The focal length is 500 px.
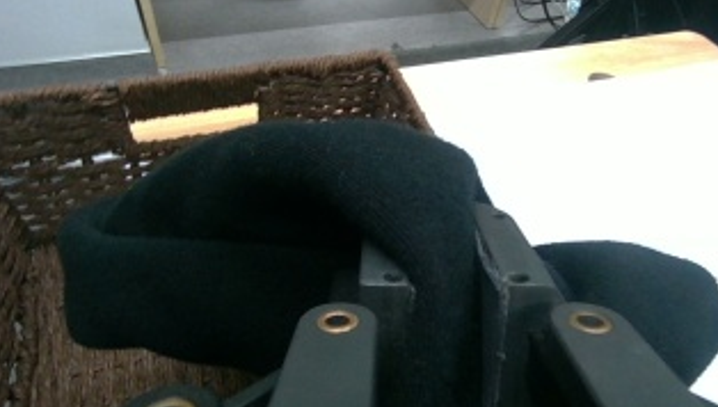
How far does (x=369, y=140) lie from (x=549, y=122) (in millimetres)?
460

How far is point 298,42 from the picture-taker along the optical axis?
5.348 ft

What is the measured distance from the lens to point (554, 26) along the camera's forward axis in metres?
1.88

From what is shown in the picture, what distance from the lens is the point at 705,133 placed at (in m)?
0.53

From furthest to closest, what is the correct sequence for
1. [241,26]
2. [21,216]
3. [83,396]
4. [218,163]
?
[241,26] → [21,216] → [83,396] → [218,163]

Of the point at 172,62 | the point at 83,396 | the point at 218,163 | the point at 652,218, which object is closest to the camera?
the point at 218,163

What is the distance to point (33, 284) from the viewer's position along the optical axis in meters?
0.33

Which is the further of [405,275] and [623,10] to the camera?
[623,10]

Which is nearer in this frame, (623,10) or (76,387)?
(76,387)

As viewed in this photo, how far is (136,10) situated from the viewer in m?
1.31

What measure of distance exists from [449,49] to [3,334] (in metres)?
1.63

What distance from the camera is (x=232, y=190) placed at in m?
0.11

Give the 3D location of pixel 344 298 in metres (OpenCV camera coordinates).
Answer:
(-0.002, 0.016, 0.083)

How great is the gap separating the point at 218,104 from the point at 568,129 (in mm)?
358

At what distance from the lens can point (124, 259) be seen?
13.2 cm

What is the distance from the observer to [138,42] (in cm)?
138.0

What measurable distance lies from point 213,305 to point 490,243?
0.07 m

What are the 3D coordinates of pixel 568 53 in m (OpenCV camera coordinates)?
(0.274, -0.196, 0.637)

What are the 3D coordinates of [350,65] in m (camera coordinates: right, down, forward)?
(-0.005, -0.092, 0.332)

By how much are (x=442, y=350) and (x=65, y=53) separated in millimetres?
1542

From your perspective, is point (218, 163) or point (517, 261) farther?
point (218, 163)

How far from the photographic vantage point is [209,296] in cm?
11.9
